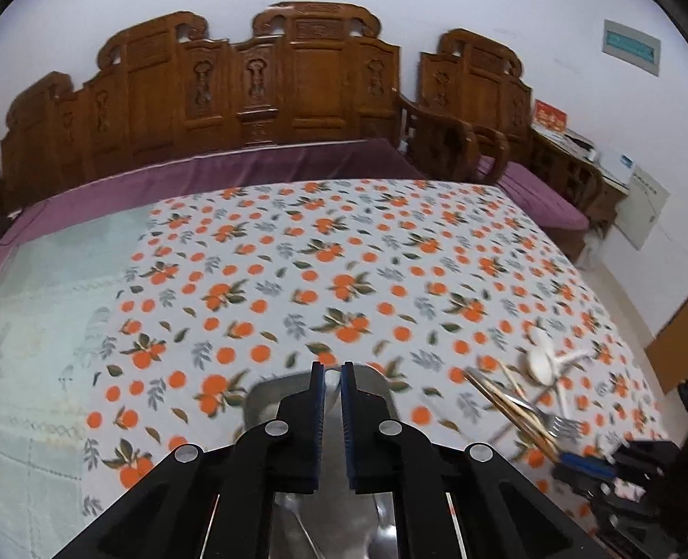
Estimate the camera's range to point [429, 108]. Reply in plain English.
The distance between the lens and point [429, 108] is 113.4 centimetres.
Estimate how far point [116, 107] lies from the spoon at [381, 545] in the physical scene. Reply in plain English.
The spoon at [381, 545] and point [116, 107] sit about 151.8 centimetres from each other.
What distance separates point [176, 426] from the camera? Reply in plain English.
From the viewpoint of this photo, point [176, 426] is 22.8 centimetres away.
How much greater is the camera distance to point [246, 213] than to the tray at [262, 393]? Reply in plain English.
From the camera, point [246, 213] is more distant than the tray at [262, 393] by 26.7 centimetres.
Which of point [338, 195] and the spoon at [381, 545] is at the greater distance from the camera? Reply in plain English.
Comparing point [338, 195] with the spoon at [381, 545], the object at greater depth is point [338, 195].
